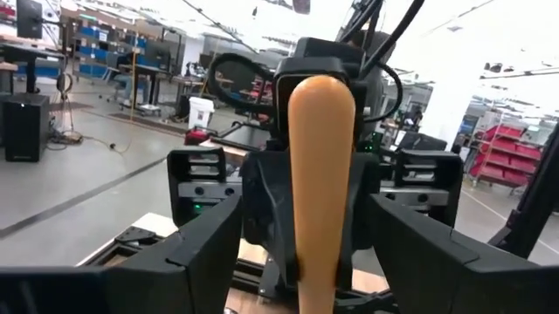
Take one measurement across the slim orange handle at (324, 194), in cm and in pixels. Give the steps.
True span ≈ 1.7 cm
Endpoints: (293, 194), (346, 194)
Apparent span = 346 - 293 = 53 px
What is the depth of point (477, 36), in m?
4.376
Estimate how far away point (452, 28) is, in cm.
448.2
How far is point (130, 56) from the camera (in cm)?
490.9
